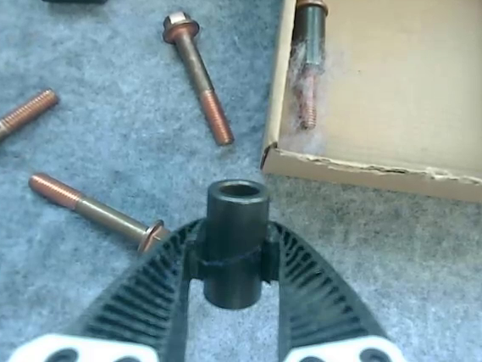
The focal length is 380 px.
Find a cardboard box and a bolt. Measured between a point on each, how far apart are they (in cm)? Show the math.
Cardboard box: pixel (418, 103), depth ~ 21.5 cm
Bolt: pixel (181, 29), depth ~ 20.4 cm
Difference across the image ~ 13.7 cm
Depth difference = 21.5 - 20.4 = 1.1 cm
Total distance = sqrt(difference across the image**2 + depth difference**2) = sqrt(13.7**2 + 1.1**2) = 13.7 cm
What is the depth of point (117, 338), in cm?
7.7
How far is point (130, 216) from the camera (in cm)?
19.1
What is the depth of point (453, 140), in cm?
21.1
